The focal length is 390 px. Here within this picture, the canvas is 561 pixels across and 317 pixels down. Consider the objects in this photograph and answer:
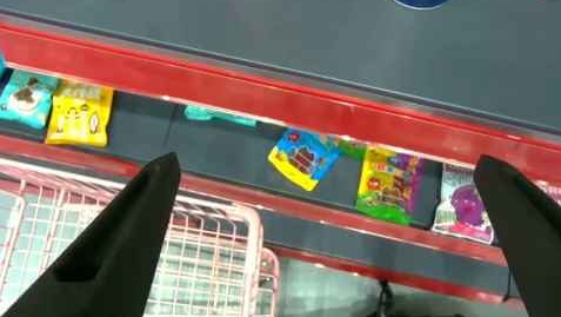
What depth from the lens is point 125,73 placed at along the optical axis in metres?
0.332

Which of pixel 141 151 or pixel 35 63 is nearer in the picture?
pixel 35 63

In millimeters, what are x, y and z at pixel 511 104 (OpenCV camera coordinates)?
(180, -42, 294)

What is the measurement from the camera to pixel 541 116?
291mm

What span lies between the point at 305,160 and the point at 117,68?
1.306ft

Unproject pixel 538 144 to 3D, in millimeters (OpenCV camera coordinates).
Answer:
(200, -11, 290)

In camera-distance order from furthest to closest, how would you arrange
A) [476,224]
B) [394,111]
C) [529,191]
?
[476,224] > [394,111] > [529,191]

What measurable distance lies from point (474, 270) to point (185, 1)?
974 millimetres

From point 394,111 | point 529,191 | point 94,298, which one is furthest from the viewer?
point 394,111

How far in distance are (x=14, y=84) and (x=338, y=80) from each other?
0.717m

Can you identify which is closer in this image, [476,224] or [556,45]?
[556,45]

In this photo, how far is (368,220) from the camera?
0.671 m

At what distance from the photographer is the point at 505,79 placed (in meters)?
0.302

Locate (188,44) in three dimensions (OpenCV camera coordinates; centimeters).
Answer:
(-7.2, -9.0, 31.6)

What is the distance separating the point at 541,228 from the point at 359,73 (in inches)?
9.11

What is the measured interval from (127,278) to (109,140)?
2.297 ft

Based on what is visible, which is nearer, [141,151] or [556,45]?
[556,45]

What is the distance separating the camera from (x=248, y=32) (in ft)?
1.046

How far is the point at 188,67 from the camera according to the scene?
0.317 m

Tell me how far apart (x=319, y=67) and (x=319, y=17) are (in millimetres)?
48

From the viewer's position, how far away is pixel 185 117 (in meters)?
0.742

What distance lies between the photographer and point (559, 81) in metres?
0.300

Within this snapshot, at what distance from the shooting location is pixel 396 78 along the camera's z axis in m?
0.304
